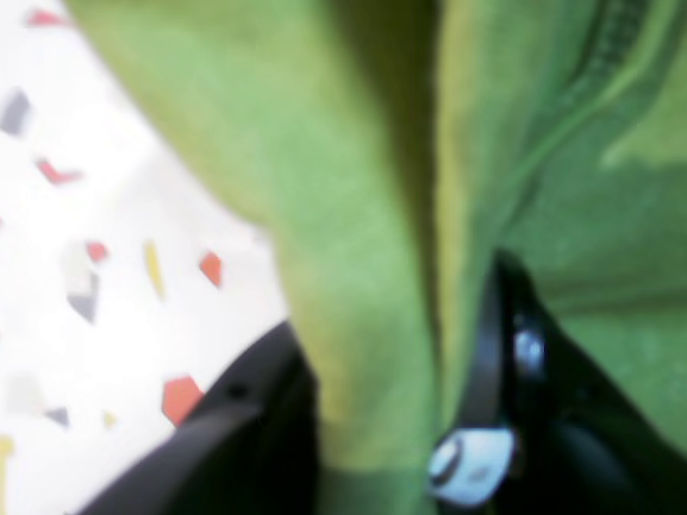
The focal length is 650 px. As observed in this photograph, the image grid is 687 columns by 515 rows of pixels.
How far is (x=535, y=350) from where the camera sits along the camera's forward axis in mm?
92

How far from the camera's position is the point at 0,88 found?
14.9 centimetres

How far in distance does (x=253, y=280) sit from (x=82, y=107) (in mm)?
49

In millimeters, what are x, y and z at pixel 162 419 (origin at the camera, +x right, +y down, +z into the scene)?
(-41, 38, 152)

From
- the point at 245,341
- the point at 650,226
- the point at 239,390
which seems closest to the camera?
the point at 239,390

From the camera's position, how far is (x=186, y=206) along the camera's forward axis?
145 millimetres

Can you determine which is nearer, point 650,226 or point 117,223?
point 650,226

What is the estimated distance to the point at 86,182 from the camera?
0.148 meters

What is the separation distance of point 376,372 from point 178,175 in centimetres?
7.3

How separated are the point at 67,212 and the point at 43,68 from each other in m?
0.029

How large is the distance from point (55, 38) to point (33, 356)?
0.069 meters

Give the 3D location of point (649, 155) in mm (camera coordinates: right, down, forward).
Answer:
(54, -18, 111)

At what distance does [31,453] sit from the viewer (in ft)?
0.526

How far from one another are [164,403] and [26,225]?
0.161 ft

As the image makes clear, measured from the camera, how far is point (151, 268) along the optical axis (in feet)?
0.486

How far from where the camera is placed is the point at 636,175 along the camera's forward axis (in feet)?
0.366

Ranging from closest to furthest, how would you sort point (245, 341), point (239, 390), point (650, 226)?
point (239, 390) → point (650, 226) → point (245, 341)

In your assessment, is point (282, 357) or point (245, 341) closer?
point (282, 357)

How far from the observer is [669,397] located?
0.370 ft

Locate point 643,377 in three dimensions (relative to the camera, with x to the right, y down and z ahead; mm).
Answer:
(56, 22, 113)

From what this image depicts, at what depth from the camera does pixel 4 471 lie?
162 millimetres

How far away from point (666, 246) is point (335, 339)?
0.211ft

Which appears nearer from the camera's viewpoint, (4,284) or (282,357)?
(282,357)
